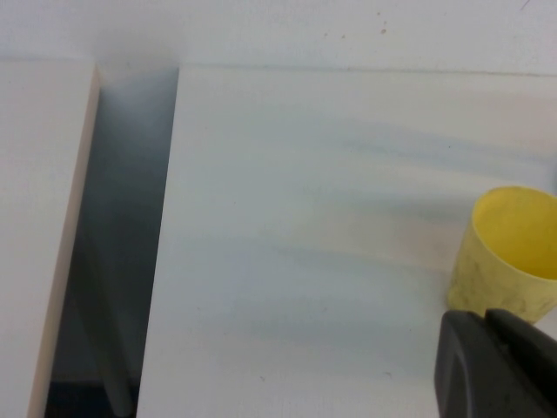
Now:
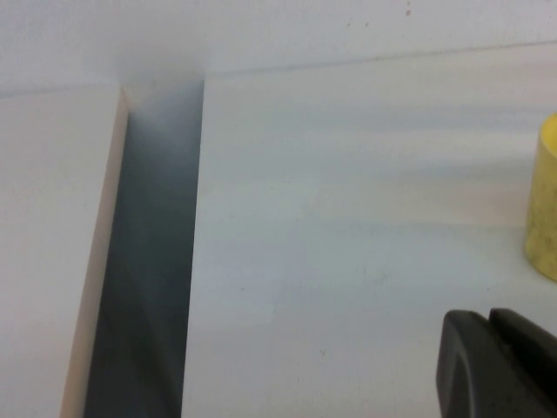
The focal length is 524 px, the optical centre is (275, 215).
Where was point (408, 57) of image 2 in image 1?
[378, 72]
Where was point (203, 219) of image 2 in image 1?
[167, 231]
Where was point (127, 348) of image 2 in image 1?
[81, 307]
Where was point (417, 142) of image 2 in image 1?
[373, 170]
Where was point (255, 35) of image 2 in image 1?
[234, 32]
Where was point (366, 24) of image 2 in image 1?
[343, 37]
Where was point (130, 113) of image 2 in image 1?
[101, 89]
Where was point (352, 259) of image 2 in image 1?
[299, 288]
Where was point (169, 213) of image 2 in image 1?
[132, 186]
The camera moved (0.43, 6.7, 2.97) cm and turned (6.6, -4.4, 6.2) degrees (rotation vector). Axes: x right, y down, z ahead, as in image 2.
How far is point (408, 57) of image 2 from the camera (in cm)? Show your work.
Match in image 1: (378, 72)
Lens distortion: small
With the camera's turn undone = (378, 72) rotated by (-6.6, 4.4, -6.2) degrees = (404, 121)
Shift in y = 121 - 57 = 64 px
Pixels from centre = 121 - 215 = -94 px
Depth = (focal length * move down - pixels from centre * move ahead) / shift = (524 * 6.7 - (-94) * 2.97) / 64 = (3510.8 - (-279.18)) / 64 = 3789.98 / 64 = 59.2 cm
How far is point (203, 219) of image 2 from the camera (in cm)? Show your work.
Match in image 1: (167, 231)
Lens distortion: small
With the camera's turn undone = (167, 231) rotated by (-6.6, 4.4, -6.2) degrees = (213, 301)
Shift in y = 301 - 219 = 82 px
Pixels from centre = 301 - 215 = 86 px
Depth = (focal length * move down - pixels from centre * move ahead) / shift = (524 * 6.7 - 86 * 2.97) / 82 = (3510.8 - 255.42) / 82 = 3255.38 / 82 = 39.7 cm
